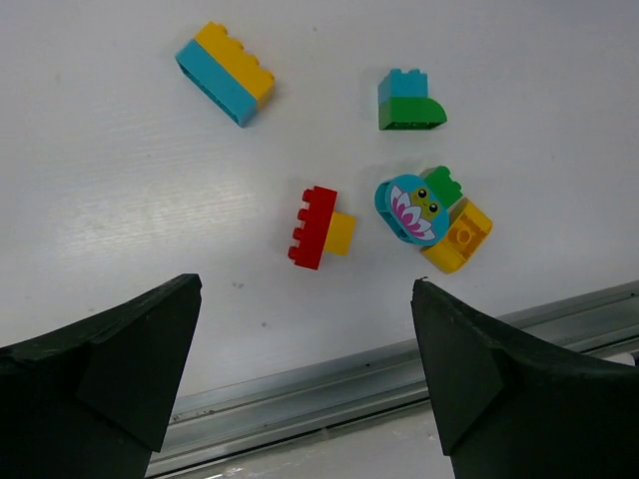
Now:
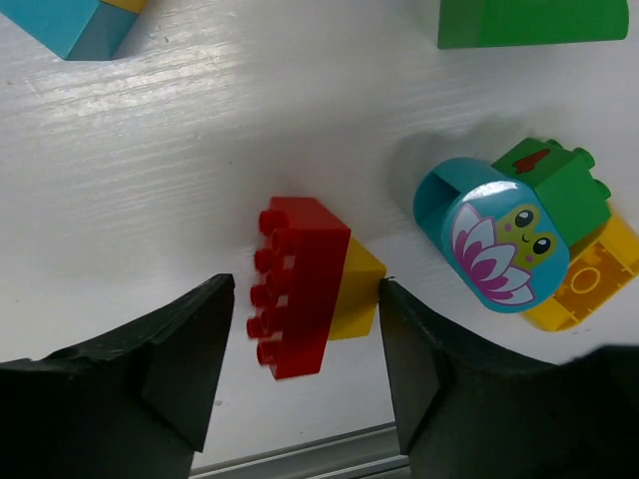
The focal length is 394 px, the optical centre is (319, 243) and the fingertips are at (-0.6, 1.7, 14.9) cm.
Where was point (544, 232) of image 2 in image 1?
[433, 200]
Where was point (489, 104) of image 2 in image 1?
[405, 153]
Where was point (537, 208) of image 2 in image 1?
[427, 188]
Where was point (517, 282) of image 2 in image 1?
[425, 227]
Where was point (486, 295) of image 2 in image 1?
[412, 234]
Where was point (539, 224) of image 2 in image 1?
[430, 196]
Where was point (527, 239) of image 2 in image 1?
[426, 204]
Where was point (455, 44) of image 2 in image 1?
[385, 125]
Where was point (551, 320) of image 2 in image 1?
[452, 261]
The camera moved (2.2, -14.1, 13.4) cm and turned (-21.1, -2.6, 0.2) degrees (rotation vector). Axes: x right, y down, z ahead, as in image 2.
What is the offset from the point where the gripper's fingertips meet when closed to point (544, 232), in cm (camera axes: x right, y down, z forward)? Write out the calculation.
Same point in image 1: (433, 200)
Lens distortion: small
Corrected for the turn = (433, 200) rotated by (21.1, 2.6, -0.2) degrees = (467, 37)
Parallax in y = 37 - 232 = -195 px
Pixels from centre = 37 - 243 = -206 px
Depth = (focal length × move down - pixels from centre × move ahead) / parallax = (394 × (-14.1) - (-206) × 13.4) / (-195) = (-5555.4 - (-2760.4)) / (-195) = -2795 / (-195) = 14.3 cm
Right of the camera = (x - centre x) × depth / focal length = (544 - 319) × 14.3 / 394 = 8.2 cm
Down from the camera = (y - centre y) × depth / focal length = (232 - 243) × 14.3 / 394 = -0.4 cm
From the fingertips = (right, down, depth) - fingertips = (8.2, -0.4, 14.3) - (-0.6, 1.7, 14.9) = (8.8, -2.1, -0.6) cm
Between the fingers? no
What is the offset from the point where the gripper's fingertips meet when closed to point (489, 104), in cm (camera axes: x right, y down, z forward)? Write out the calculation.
Same point in image 1: (405, 153)
Lens distortion: small
Corrected for the turn = (405, 153) rotated by (21.1, 2.6, -0.2) degrees = (441, -25)
Parallax in y = -25 - 104 = -129 px
Pixels from centre = -25 - 243 = -268 px
Depth = (focal length × move down - pixels from centre × move ahead) / parallax = (394 × (-14.1) - (-268) × 13.4) / (-129) = (-5555.4 - (-3591.2)) / (-129) = -1964.2 / (-129) = 15.2 cm
Right of the camera = (x - centre x) × depth / focal length = (489 - 319) × 15.2 / 394 = 6.6 cm
Down from the camera = (y - centre y) × depth / focal length = (104 - 243) × 15.2 / 394 = -5.4 cm
From the fingertips = (right, down, depth) - fingertips = (6.6, -5.4, 15.2) - (-0.6, 1.7, 14.9) = (7.2, -7.1, 0.3) cm
Between the fingers? no
